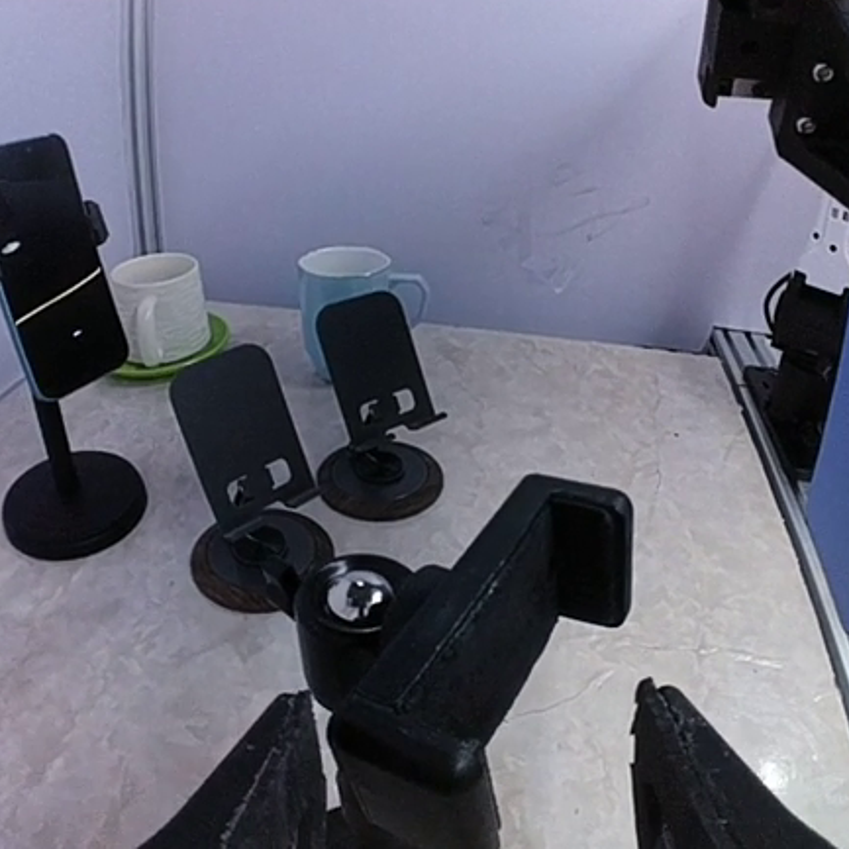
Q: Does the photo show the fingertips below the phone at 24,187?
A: Yes.
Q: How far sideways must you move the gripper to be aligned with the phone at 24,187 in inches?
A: 9.6 inches to the left.
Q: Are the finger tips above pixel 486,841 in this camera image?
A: Yes.
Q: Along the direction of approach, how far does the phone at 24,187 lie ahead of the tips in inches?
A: 10.6 inches.
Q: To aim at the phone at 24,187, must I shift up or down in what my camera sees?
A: Up.
